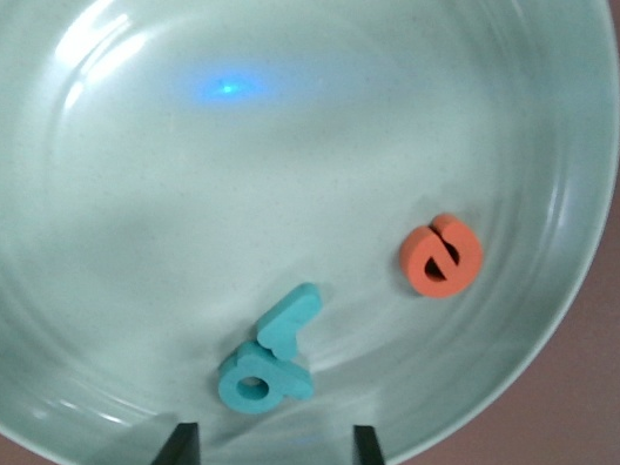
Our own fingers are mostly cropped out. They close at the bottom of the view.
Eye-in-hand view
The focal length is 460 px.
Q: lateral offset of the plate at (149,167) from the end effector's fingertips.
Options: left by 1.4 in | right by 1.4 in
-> left by 1.4 in
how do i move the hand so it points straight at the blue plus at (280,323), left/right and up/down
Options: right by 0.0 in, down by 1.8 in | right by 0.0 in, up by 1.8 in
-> right by 0.0 in, up by 1.8 in
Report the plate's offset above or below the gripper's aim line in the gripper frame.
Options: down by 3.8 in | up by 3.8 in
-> up by 3.8 in
